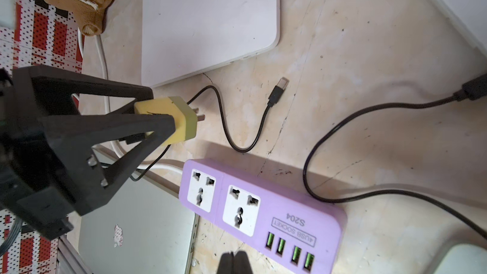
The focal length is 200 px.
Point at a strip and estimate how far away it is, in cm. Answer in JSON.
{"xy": [260, 215], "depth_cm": 16.9}
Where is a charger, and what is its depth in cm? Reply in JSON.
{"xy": [183, 118], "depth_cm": 18.0}
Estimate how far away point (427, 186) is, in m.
0.13
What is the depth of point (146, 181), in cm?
28.9
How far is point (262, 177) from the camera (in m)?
0.20
